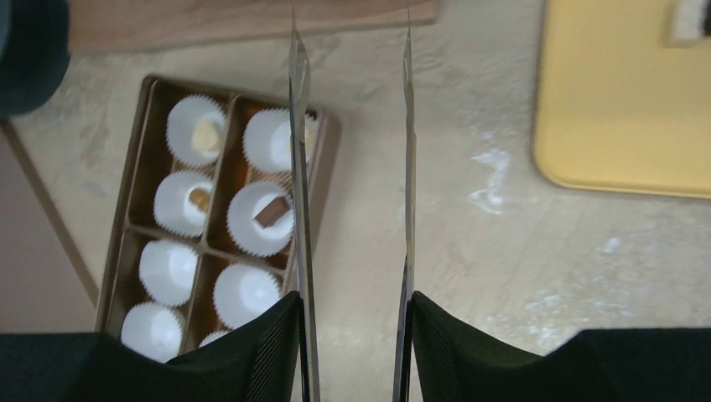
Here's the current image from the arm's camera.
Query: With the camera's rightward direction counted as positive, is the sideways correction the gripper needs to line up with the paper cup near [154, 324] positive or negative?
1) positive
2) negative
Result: 2
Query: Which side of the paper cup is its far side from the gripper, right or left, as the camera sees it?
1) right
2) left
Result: 2
